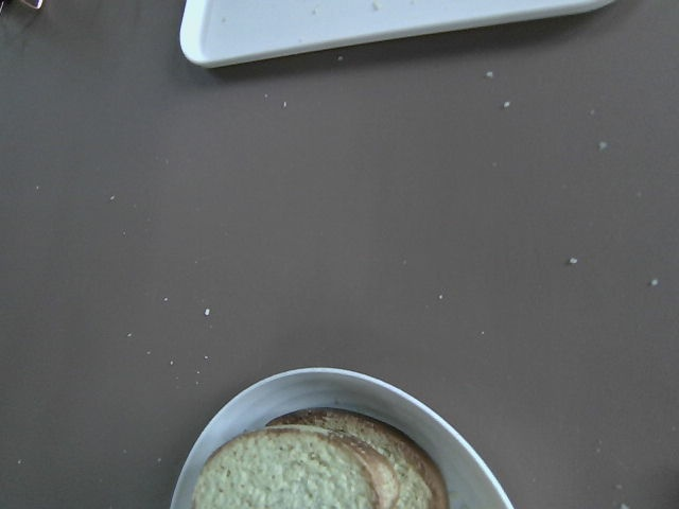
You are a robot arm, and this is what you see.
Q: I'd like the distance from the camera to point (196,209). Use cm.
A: Point (196,209) has a depth from the camera of 35.8cm.
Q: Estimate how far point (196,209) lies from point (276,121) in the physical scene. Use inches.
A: The direct distance between point (276,121) and point (196,209) works out to 3.4in.
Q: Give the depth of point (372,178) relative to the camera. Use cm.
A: The distance between the lens and point (372,178) is 29.1cm.
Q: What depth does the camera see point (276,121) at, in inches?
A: Relative to the camera, point (276,121) sits at a depth of 13.1in.
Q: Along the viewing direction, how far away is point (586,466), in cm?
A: Along the camera's viewing axis, point (586,466) is 21.8cm out.
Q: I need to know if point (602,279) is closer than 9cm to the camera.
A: no
